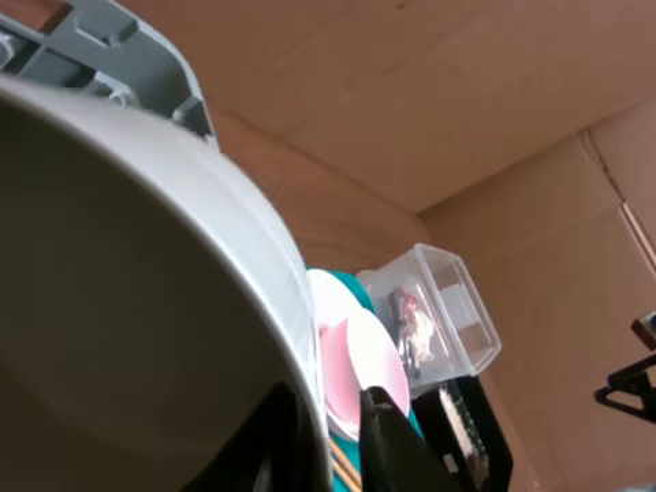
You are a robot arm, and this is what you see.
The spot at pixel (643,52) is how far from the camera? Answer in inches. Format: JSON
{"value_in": 30.3}

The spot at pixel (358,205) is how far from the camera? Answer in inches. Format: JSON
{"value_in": 32.1}

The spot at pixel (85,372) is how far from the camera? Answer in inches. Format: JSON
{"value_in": 5.3}

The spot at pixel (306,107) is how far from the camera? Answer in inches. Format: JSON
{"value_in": 22.9}

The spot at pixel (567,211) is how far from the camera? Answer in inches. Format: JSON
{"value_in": 44.2}

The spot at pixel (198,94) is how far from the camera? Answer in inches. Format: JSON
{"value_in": 10.8}

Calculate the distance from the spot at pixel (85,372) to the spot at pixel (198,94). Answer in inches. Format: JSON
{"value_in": 7.6}

